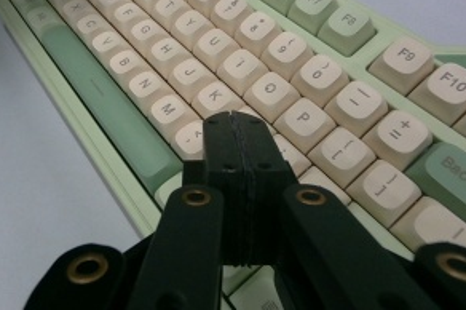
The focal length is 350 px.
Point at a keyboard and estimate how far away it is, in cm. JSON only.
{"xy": [185, 31], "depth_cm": 17.3}
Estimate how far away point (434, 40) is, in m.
0.182
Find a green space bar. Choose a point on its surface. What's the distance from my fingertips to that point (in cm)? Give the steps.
Where the fingertips would meet: pixel (227, 138), depth ≈ 11.2 cm
Green space bar: pixel (155, 163), depth ≈ 14.1 cm
Forward = object depth − fingertip depth = 14.1 − 11.2 = 2.9 cm
Right of the fingertips ≈ -2.7 cm
Down from the fingertips ≈ 1.2 cm
Straight-line distance = √(forward² + right² + down²) = √(2.9² + (-2.7)² + 1.2²) = 4.1 cm
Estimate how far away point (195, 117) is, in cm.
14.9
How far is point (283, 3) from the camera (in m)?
0.168
